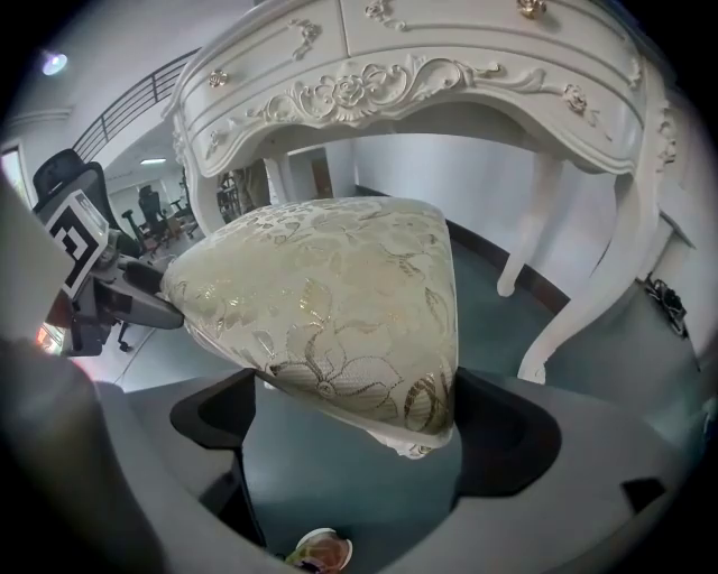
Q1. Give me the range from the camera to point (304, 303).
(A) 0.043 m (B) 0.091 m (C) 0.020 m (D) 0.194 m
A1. B

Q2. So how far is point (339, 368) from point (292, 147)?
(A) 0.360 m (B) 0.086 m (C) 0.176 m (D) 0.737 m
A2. D

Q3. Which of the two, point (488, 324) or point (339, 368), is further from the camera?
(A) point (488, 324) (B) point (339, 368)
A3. A

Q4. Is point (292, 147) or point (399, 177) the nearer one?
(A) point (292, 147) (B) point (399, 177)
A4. A

